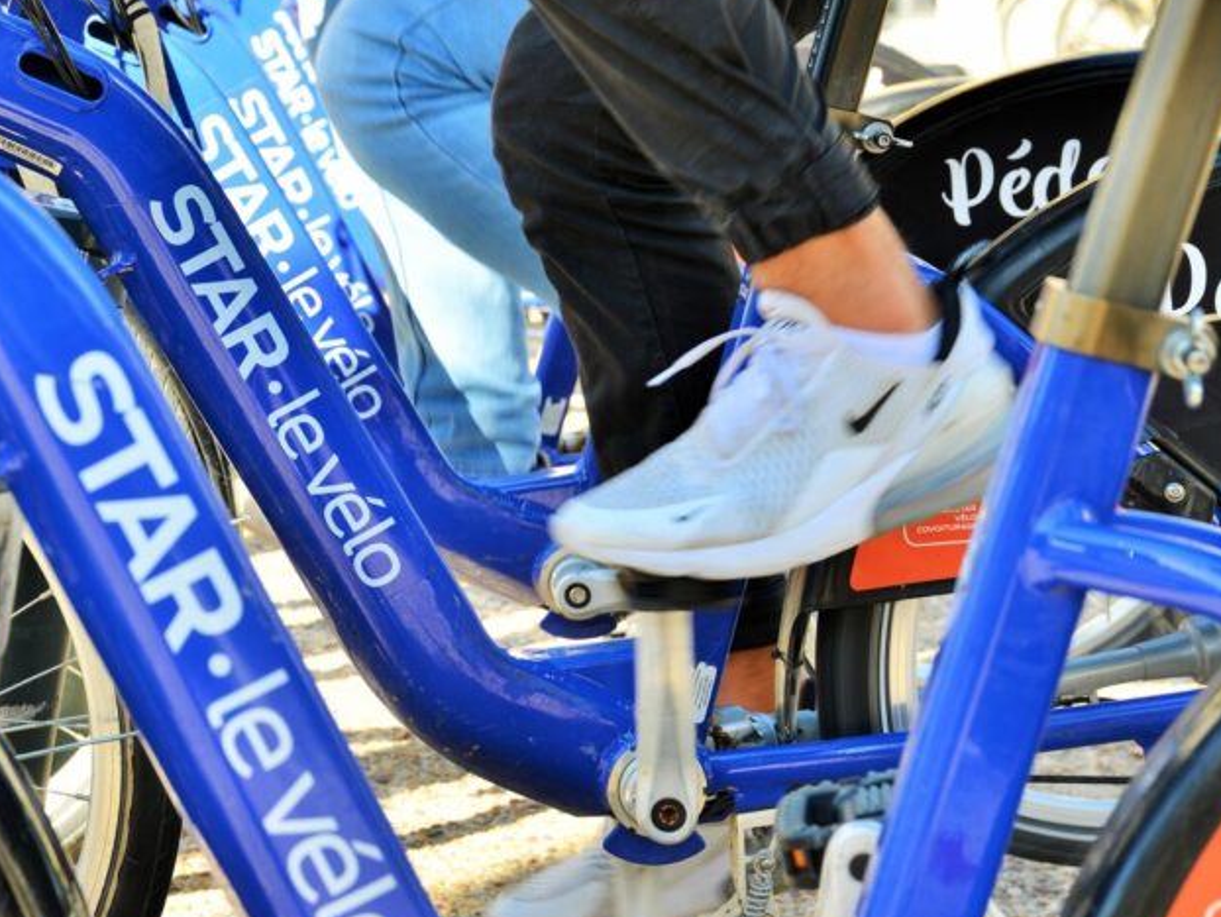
(1) How much length does the white sneaker located at <801, 452> have?
Options: 27 cm | 56 cm
Solution: 27 cm
(2) Now determine: the white sneaker located at <801, 452> or the bicycle frame located at <326, 436>, which is farther from the camera?
Options: the white sneaker | the bicycle frame
Solution: the bicycle frame
